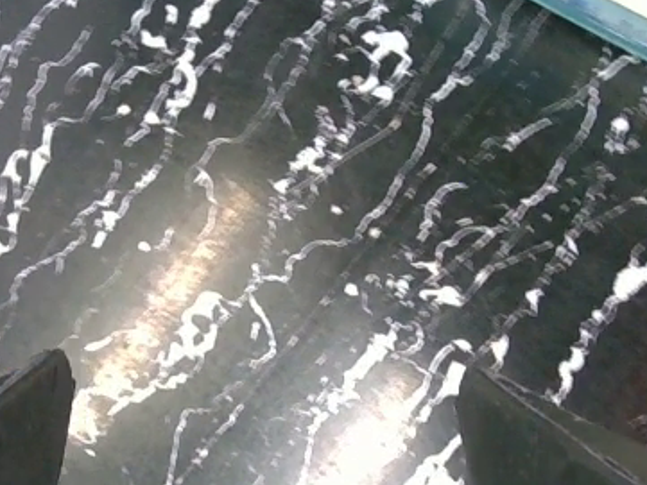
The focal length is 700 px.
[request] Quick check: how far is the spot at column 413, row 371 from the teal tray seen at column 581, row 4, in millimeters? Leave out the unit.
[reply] 210
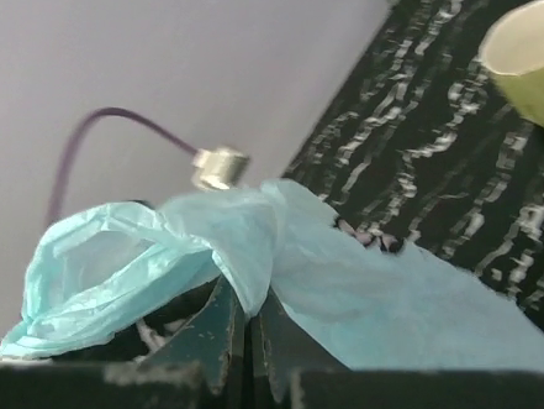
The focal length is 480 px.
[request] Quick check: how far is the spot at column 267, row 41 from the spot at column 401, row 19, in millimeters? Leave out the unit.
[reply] 213
